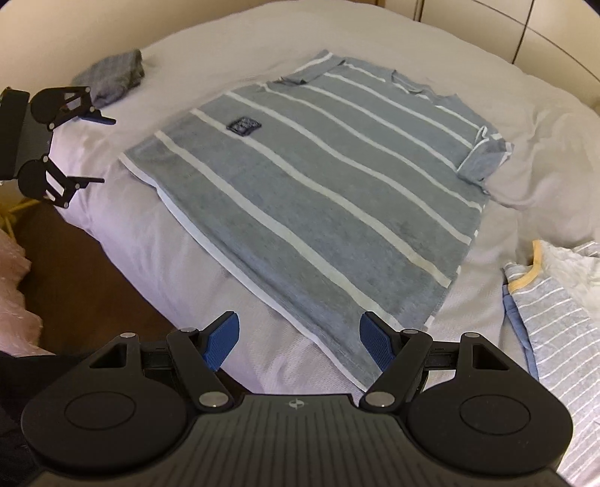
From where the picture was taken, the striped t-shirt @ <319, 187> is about 13.3in away.
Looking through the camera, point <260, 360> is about 10.5in away.
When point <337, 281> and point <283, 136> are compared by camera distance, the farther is point <283, 136>.
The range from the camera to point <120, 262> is 14.0in.
